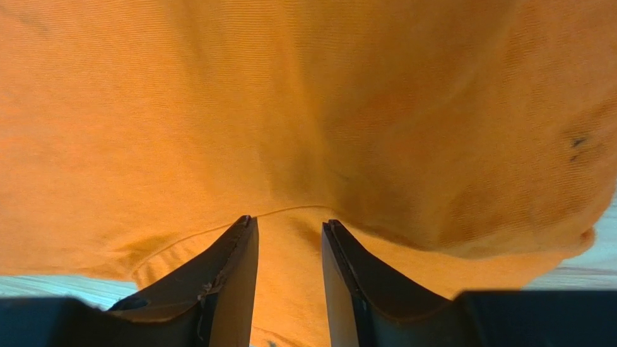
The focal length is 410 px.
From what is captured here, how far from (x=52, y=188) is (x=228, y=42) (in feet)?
0.422

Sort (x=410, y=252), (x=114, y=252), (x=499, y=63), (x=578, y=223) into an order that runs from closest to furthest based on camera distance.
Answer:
1. (x=499, y=63)
2. (x=578, y=223)
3. (x=410, y=252)
4. (x=114, y=252)

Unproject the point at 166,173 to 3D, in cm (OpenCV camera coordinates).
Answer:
(-6.1, 0.0, 17.2)

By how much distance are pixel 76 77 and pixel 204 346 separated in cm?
13.2

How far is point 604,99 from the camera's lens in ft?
0.376

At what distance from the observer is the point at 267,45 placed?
5.03 inches

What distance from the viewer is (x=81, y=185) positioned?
0.612 feet

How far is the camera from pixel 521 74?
0.376 feet

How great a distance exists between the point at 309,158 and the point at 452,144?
49mm

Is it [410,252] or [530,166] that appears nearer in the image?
[530,166]

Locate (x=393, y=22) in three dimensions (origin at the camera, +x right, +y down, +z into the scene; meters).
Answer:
(0.024, -0.043, 0.116)

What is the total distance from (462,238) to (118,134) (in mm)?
140

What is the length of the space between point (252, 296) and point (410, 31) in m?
0.092

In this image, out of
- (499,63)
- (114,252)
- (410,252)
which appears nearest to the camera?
(499,63)

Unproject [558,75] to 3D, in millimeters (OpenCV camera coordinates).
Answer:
(67, -26, 112)

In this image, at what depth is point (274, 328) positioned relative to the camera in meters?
0.221

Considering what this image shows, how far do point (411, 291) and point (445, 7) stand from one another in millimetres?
76

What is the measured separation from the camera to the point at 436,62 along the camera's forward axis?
12.0 cm

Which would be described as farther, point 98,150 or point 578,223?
point 98,150

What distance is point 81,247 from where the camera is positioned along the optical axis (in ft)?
0.727

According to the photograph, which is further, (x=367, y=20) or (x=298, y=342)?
(x=298, y=342)

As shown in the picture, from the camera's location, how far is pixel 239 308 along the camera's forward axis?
0.323ft

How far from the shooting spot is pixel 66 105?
0.528 feet
